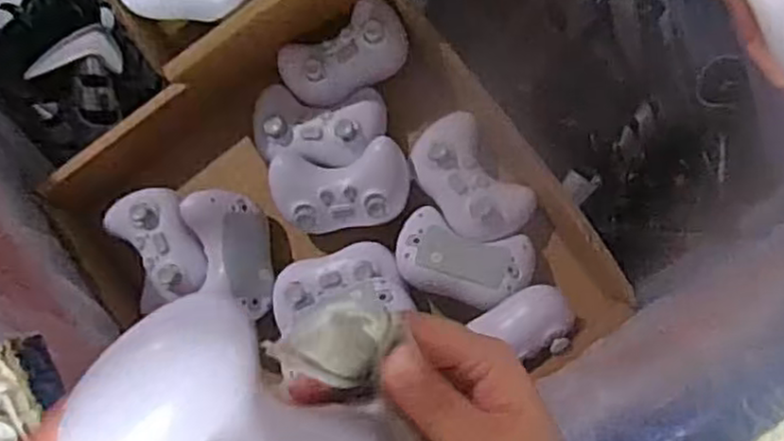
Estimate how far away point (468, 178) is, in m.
0.569
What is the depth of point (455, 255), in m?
0.561
